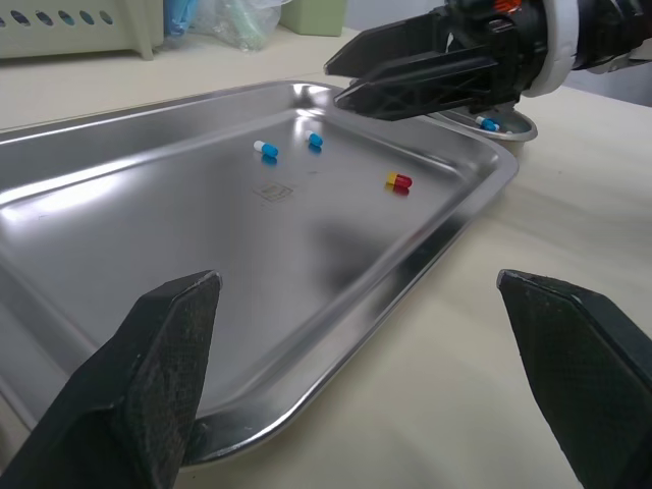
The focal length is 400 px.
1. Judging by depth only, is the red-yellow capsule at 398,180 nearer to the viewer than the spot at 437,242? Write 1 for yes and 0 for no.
0
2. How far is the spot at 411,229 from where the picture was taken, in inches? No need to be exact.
9
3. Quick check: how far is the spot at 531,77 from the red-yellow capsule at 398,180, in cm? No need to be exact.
10
